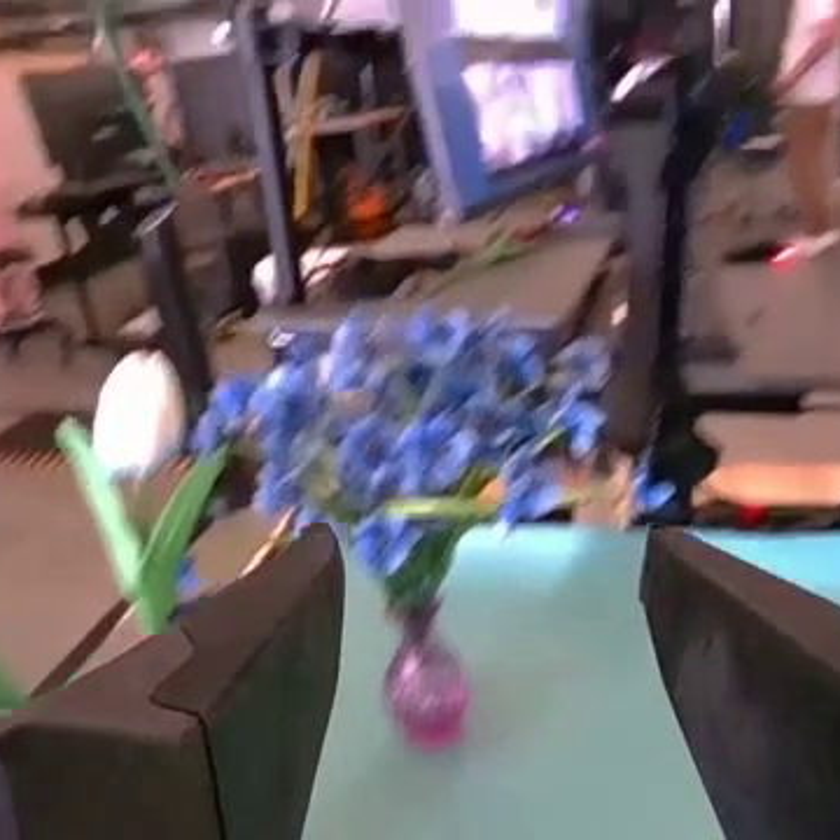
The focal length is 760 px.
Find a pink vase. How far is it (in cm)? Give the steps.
Position in the image: (425, 673)
Edge pixels: (386, 686), (463, 670)
Size in the image = sqrt((463 - 386)**2 + (686 - 670)**2) = 79 px
Physical size ~ 5.4 cm
Depth = focal length * physical size / size in the image = 760 * 5.4 / 79 = 51.9 cm
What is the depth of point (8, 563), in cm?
246.0
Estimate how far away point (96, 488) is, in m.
0.311
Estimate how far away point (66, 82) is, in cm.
376.7
